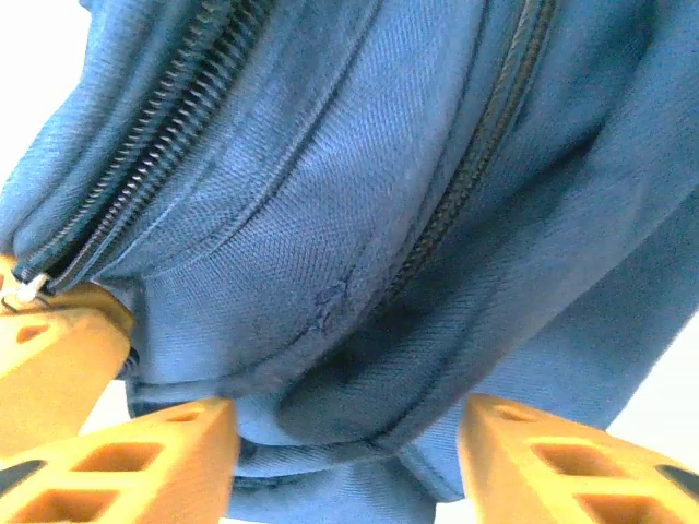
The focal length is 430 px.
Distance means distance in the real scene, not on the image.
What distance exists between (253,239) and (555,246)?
0.180 feet

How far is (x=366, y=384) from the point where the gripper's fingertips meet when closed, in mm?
8

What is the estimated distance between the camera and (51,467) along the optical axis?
0.063 metres

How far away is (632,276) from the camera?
0.317ft

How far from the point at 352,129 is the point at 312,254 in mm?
24

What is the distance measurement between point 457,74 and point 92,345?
0.313 ft

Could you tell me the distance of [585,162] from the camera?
76 mm

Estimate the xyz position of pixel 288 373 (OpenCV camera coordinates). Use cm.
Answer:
(-1.3, 2.6, 9.6)

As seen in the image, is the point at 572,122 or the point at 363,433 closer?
the point at 572,122

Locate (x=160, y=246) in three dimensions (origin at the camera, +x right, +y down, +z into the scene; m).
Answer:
(-0.037, -0.003, 0.085)

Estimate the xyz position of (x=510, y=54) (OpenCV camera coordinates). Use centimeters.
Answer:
(2.7, -3.4, 7.0)

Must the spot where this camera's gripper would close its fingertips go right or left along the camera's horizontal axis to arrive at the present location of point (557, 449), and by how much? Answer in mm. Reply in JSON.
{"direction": "right", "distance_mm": 35}

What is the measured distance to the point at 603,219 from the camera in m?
0.075

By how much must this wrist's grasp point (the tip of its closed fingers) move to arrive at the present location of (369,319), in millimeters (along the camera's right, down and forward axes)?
(4, -20, 3)

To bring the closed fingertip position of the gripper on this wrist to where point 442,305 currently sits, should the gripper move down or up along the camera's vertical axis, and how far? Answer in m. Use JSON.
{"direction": "up", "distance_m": 0.025}

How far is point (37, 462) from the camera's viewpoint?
0.064 m

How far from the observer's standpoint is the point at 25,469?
2.46 inches

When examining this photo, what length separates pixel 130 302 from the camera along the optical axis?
0.101 meters

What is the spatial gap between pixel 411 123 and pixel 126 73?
0.045m

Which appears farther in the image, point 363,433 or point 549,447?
point 363,433

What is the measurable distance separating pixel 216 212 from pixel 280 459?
6.8cm

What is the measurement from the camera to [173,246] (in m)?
0.085

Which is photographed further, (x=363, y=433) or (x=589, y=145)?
(x=363, y=433)

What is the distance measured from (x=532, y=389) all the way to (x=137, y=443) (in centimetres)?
9.0

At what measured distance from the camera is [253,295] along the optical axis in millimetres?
87
